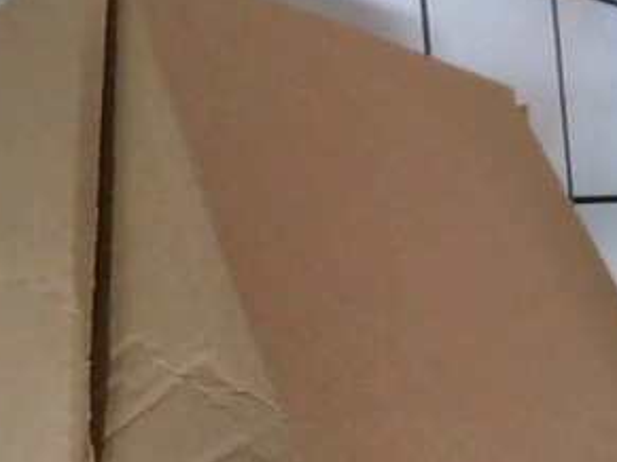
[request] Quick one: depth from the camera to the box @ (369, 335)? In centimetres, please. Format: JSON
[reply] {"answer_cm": 15.6}
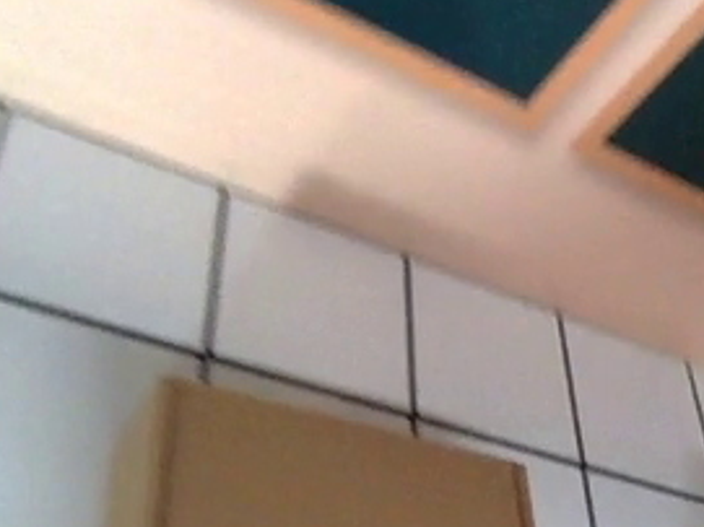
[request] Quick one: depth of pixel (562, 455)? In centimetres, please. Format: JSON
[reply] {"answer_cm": 50.4}
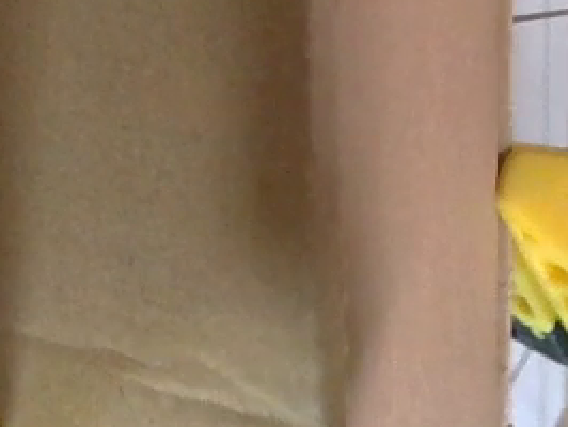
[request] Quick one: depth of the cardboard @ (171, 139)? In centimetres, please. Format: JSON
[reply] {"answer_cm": 8.3}
